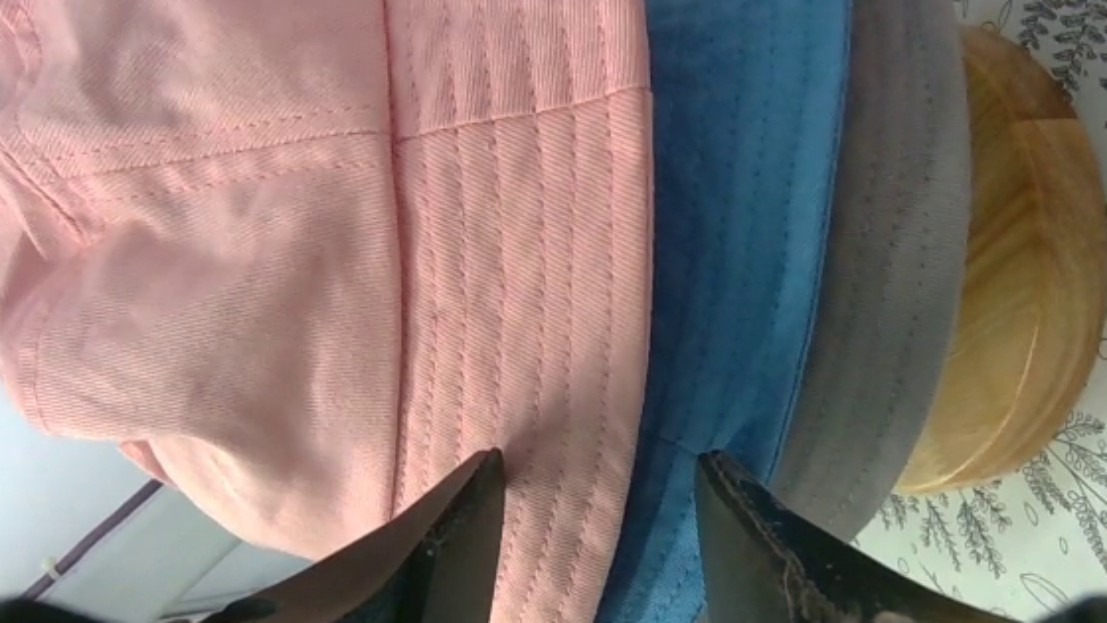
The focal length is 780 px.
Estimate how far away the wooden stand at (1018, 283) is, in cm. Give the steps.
Physical span ≈ 11.3 cm
Opposite edges: (989, 479), (1049, 76)
Apparent span = √((1049 − 989)² + (479 − 76)²) = 407 px
Depth = focal length × physical span / apparent span = 780 × 11.3 / 407 = 21.7 cm
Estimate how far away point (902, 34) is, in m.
0.148
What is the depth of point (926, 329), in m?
0.147
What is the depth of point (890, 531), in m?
0.303
